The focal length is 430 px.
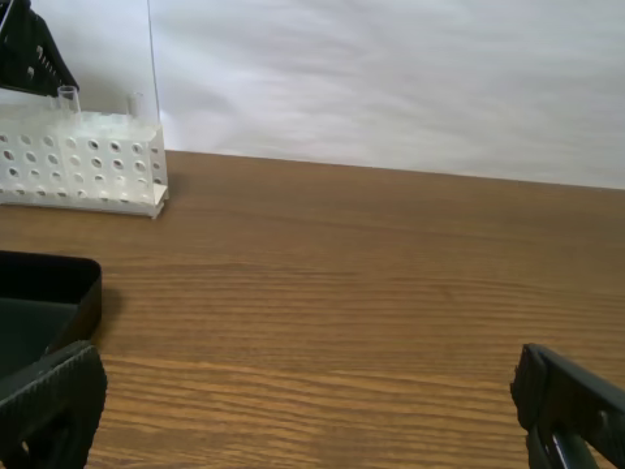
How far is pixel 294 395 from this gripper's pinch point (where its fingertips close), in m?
0.205

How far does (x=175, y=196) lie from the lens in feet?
1.652

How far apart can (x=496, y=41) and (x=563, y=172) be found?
0.228m

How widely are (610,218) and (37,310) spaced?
2.146 ft

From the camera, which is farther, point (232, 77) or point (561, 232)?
point (232, 77)

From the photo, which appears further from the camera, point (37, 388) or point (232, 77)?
point (232, 77)

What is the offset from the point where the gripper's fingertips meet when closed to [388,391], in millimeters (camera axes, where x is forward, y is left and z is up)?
(198, -53, -80)

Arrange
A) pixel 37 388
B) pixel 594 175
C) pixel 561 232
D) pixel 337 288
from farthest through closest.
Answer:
pixel 594 175, pixel 561 232, pixel 337 288, pixel 37 388

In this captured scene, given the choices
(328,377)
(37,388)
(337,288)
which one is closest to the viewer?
(37,388)

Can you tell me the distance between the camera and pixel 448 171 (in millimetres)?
632

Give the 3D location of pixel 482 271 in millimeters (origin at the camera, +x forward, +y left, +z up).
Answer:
(431, -172, -38)

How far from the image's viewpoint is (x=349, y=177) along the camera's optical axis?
589 mm

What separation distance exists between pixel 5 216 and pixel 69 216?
0.061m

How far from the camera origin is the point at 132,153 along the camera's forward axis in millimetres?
421

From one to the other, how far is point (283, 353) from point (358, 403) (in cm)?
6.6

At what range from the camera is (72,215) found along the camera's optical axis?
44.8 cm

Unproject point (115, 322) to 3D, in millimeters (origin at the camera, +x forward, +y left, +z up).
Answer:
(325, 152, -68)

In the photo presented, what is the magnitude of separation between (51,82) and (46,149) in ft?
0.217

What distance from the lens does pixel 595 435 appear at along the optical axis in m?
0.066

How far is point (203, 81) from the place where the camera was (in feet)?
1.858

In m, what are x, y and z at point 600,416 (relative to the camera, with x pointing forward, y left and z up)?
(0.067, -0.046, -0.029)

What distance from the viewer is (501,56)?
54.4cm

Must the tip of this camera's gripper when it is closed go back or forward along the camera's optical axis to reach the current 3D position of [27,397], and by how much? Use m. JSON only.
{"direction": "back", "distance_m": 0.025}

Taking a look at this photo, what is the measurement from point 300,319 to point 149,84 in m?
0.407

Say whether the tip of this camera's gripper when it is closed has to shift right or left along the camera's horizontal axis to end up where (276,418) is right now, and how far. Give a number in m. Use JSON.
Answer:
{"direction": "left", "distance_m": 0.023}

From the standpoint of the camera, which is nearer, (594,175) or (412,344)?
(412,344)

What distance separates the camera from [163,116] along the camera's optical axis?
1.942 ft
